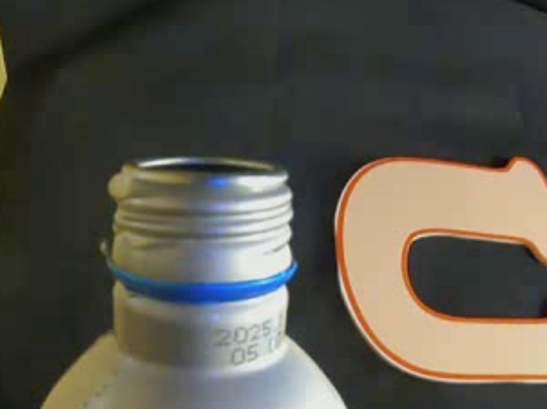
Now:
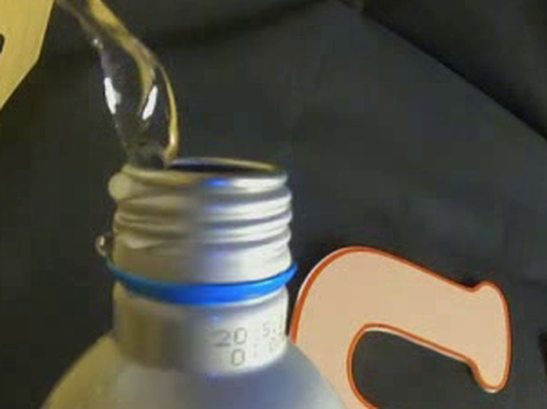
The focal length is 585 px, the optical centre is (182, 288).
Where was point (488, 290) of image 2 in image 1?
[521, 165]
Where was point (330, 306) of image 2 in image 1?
[370, 224]
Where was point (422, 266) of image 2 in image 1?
[449, 160]
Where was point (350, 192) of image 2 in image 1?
[355, 108]
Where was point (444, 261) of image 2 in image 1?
[469, 149]
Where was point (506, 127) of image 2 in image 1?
[483, 4]
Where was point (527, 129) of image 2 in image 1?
[505, 0]
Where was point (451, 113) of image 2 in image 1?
[424, 5]
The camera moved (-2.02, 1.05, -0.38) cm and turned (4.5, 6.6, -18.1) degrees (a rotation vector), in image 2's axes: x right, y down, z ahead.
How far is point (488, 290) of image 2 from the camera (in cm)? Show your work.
Match in image 1: (521, 165)
Lens distortion: too large to triangulate
Estimated depth ≈ 67.0 cm
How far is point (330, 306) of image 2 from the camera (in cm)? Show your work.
Match in image 1: (370, 224)
Lens distortion: too large to triangulate
Estimated depth ≈ 57.3 cm
